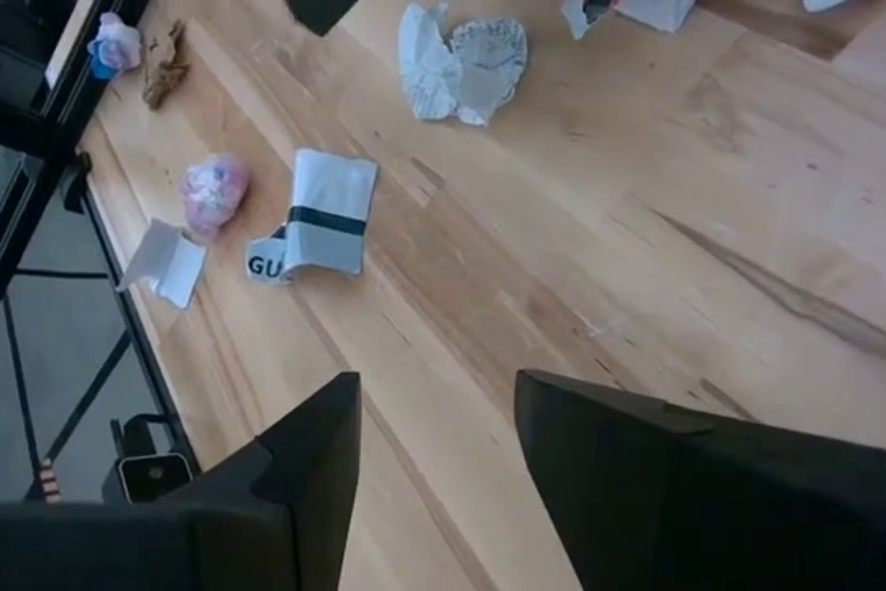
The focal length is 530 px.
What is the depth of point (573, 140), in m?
0.230
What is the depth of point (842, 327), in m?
0.166
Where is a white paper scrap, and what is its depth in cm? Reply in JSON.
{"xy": [168, 256], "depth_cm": 40.0}
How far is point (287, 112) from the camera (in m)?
0.356
